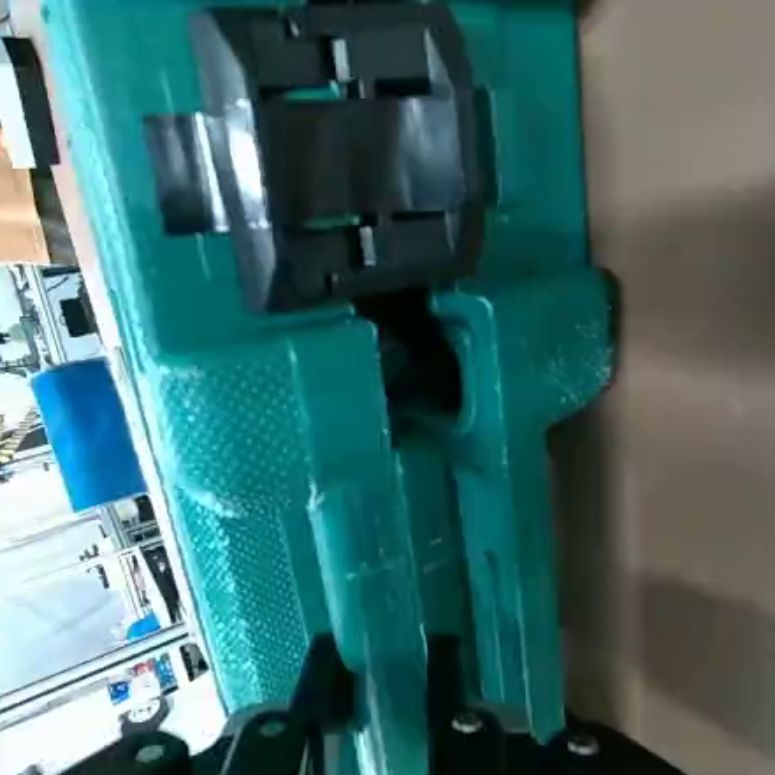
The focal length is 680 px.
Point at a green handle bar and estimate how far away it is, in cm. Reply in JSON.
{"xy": [391, 529], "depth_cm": 12.9}
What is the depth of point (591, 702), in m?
0.203
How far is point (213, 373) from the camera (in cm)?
11.0
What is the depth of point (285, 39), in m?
0.101
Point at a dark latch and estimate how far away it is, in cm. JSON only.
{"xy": [331, 159], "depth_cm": 10.6}
